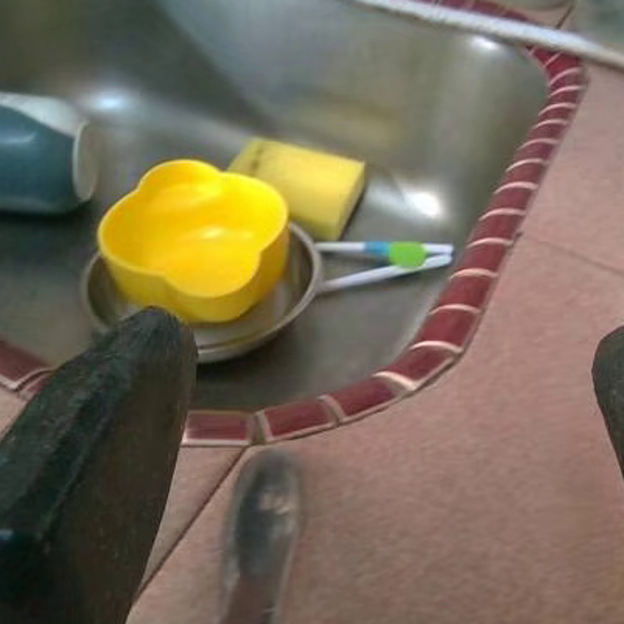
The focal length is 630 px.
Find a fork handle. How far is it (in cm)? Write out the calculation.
Pixel: (249, 557)
Edge pixels: (222, 565), (287, 576)
Size in pixels = √((287 − 222)² + (576 − 565)²) = 66 px
Real size ≈ 1.4 cm
Distance from the camera = focal length × real size ÷ size in pixels = 630 × 1.4 ÷ 66 = 13.4 cm
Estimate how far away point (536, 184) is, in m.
0.254
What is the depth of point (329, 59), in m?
0.423
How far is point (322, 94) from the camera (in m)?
0.443
